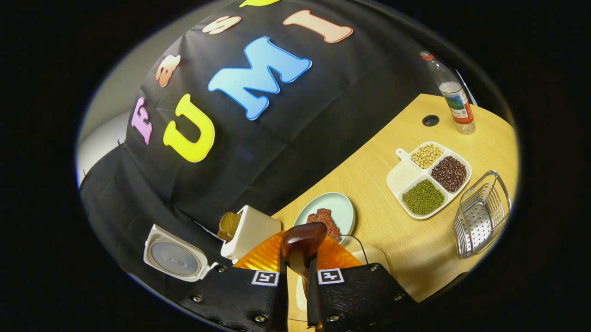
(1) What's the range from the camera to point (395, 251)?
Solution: 0.180 meters.
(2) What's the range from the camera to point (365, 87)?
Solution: 0.424 meters.
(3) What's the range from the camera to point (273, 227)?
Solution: 0.453 meters.
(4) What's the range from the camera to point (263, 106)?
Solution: 0.497 meters.
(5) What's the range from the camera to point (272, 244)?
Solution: 0.095 meters.
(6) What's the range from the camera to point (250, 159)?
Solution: 0.597 meters.
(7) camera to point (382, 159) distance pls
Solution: 0.369 meters.
